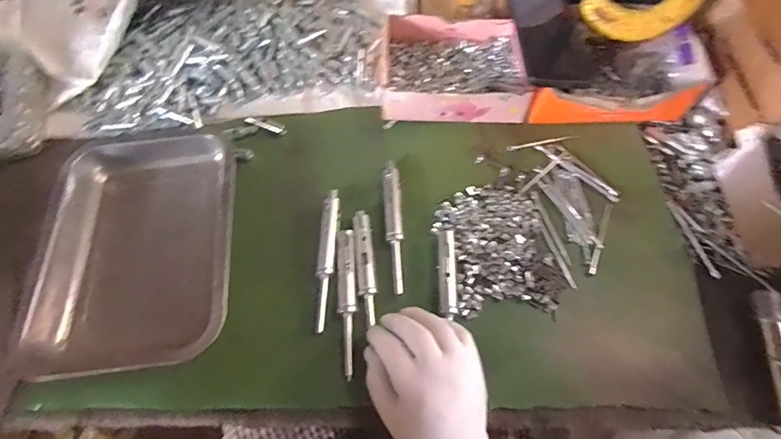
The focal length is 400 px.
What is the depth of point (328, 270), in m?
0.410
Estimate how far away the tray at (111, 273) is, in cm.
42.0
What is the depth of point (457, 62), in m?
0.474
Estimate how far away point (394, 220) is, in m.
0.423
